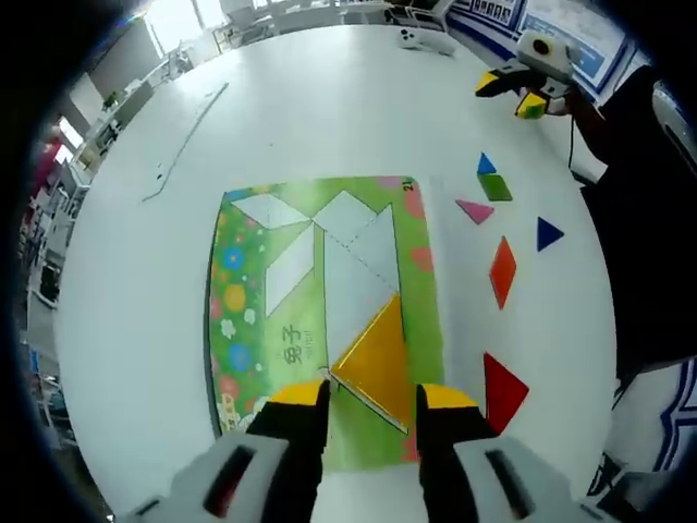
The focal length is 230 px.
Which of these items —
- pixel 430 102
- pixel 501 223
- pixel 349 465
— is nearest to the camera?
pixel 349 465

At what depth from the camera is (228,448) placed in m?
0.05

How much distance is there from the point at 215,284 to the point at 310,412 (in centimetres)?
11.7

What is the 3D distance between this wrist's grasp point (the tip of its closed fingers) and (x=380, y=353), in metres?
0.01

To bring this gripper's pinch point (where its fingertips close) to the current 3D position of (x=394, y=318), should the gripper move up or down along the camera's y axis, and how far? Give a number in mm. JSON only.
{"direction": "up", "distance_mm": 27}

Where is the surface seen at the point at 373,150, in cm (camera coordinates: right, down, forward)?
(0.7, -12.7, 20.1)

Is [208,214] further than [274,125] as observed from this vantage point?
No

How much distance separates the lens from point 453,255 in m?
0.17

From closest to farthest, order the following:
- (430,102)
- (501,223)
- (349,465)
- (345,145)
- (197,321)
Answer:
(349,465) → (197,321) → (501,223) → (345,145) → (430,102)

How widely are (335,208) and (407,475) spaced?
0.694 ft

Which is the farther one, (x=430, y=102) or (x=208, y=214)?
(x=430, y=102)

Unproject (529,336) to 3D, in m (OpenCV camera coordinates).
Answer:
(0.140, 0.048, 0.156)

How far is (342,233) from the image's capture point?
15.2 cm

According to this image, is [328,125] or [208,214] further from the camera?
[328,125]

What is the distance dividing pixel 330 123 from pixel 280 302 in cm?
20.5

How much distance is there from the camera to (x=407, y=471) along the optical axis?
0.425 ft

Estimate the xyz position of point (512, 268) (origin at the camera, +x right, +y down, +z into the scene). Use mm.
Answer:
(127, -10, 171)

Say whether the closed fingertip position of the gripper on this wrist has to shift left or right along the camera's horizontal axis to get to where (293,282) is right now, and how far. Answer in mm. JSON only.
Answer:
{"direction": "left", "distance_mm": 44}

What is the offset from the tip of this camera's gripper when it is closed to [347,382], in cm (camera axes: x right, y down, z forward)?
(-0.8, 1.1, 0.4)

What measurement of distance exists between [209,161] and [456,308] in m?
0.31

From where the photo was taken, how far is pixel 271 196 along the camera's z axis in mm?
160

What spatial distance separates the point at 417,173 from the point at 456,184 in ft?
0.13

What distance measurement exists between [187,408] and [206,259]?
141 millimetres

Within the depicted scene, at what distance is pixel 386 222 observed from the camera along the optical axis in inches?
6.01

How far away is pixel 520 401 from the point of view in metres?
0.14

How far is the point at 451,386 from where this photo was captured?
14.9 cm

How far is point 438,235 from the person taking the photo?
0.18 meters
